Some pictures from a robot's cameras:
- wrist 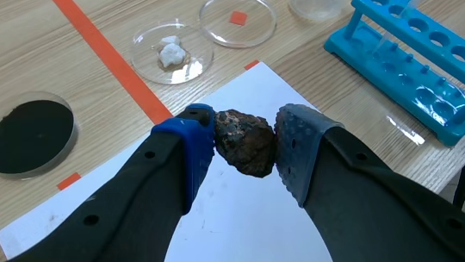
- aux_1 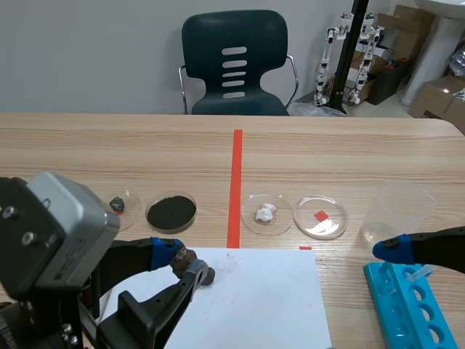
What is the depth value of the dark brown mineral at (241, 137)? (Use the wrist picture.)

Relative to the camera, the dark brown mineral at (241, 137) sits at a depth of 0.139 m.

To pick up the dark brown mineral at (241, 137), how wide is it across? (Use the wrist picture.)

The span of the dark brown mineral at (241, 137) from edge to edge is 0.026 m.

